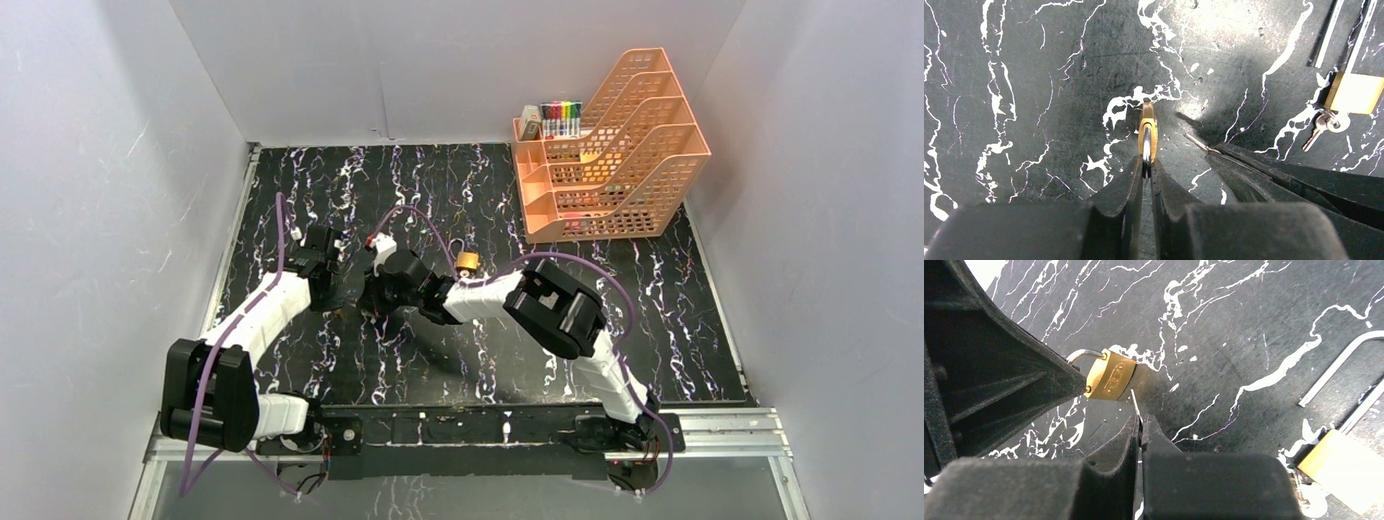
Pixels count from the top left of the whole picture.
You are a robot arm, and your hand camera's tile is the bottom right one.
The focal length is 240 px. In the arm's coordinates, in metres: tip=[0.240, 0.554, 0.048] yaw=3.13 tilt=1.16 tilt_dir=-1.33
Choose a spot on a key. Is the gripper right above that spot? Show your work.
Key: at (1135, 403)
Where the gripper would land: (1159, 422)
Gap right in the picture ~ -0.021 m
Gap up in the picture ~ 0.016 m
Picture right, in the arm's axes = (cos(yaw), sin(yaw)) = (cos(3.13), sin(3.13)) = (-1.000, 0.012)
Picture up, in the arm's axes = (-sin(yaw), cos(yaw)) = (-0.012, -1.000)
Move = gap right * picture right + gap up * picture up = -0.021 * (-1.000, 0.012) + 0.016 * (-0.012, -1.000) = (0.021, -0.016) m
Target = tip + move = (0.240, 0.554) + (0.021, -0.016) = (0.261, 0.538) m
Distance to move = sqrt(0.021**2 + (-0.016)**2) = 0.026 m
Lined up (within 0.02 m)? 0.026 >= 0.02, so no
